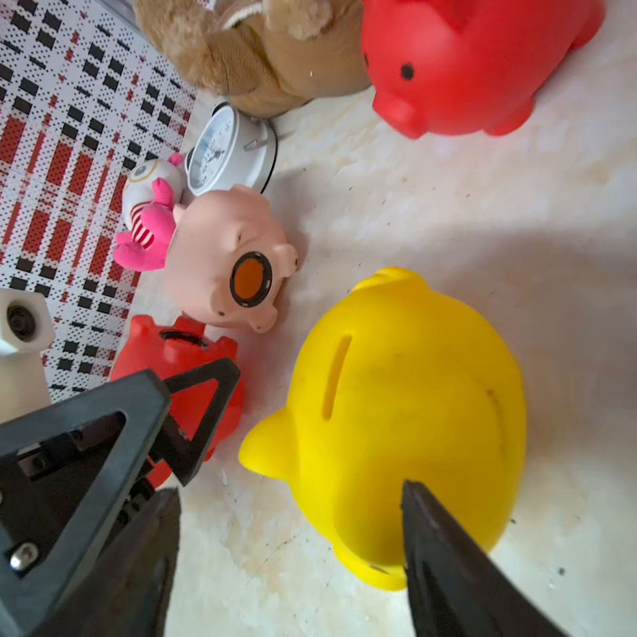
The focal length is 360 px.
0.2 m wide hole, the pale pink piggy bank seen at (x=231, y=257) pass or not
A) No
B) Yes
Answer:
B
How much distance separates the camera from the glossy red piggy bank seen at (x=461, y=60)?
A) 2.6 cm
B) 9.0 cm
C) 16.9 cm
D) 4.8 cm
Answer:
C
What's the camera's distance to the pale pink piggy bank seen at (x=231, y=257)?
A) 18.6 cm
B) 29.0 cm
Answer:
B
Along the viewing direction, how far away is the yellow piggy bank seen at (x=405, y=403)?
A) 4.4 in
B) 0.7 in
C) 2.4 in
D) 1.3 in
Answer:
A
